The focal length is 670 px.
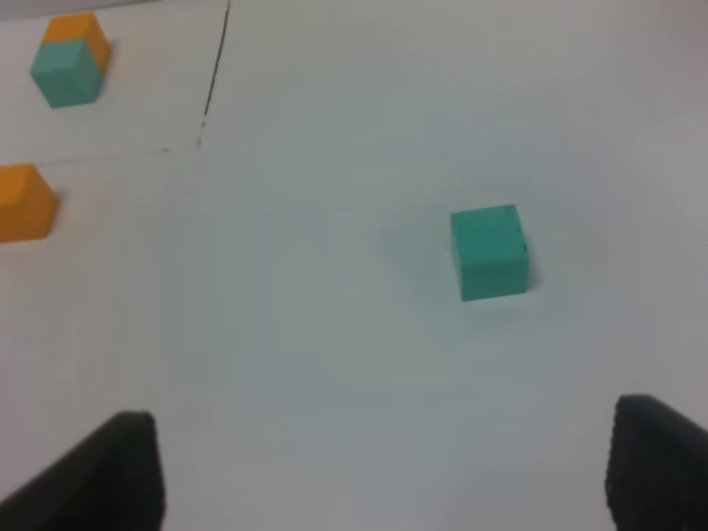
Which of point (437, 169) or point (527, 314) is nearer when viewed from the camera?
point (527, 314)

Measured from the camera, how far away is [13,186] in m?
0.481

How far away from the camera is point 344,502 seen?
1.151 feet

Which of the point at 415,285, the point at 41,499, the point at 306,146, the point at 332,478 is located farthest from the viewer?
the point at 306,146

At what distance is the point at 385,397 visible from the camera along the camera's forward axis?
0.385 meters

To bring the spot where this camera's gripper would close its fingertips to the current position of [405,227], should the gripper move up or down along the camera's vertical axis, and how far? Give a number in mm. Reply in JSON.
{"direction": "up", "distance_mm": 57}

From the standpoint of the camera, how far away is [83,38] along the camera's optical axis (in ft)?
1.932

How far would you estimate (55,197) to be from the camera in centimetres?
51.9

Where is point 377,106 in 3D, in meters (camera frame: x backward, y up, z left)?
(-0.548, 0.130, -0.017)

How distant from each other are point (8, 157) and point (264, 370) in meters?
0.319

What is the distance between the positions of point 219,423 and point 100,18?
48.7cm

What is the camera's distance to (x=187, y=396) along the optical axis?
40.1 cm

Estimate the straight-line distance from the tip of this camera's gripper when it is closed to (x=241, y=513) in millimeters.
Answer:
261

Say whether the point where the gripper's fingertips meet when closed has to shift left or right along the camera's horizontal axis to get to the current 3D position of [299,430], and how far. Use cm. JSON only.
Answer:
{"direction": "left", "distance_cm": 3.5}

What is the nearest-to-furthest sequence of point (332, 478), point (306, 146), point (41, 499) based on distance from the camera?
point (41, 499), point (332, 478), point (306, 146)

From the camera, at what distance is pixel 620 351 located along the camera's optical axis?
1.269 ft

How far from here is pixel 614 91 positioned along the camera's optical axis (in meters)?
0.525

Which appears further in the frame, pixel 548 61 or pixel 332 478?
pixel 548 61

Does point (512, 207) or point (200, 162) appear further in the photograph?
point (200, 162)

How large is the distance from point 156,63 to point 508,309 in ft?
1.335

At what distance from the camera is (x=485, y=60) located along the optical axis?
56.9 cm

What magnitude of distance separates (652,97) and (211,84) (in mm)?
360

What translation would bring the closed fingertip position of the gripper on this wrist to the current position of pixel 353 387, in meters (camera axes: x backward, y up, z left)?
(-0.271, -0.041, 0.004)

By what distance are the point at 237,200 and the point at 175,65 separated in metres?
0.194

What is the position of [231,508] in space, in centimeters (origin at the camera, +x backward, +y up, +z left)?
(-35.6, -12.7, 6.5)

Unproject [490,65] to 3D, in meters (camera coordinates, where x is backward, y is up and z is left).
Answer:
(-0.563, 0.167, -0.111)

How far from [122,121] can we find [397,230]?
27.2 cm
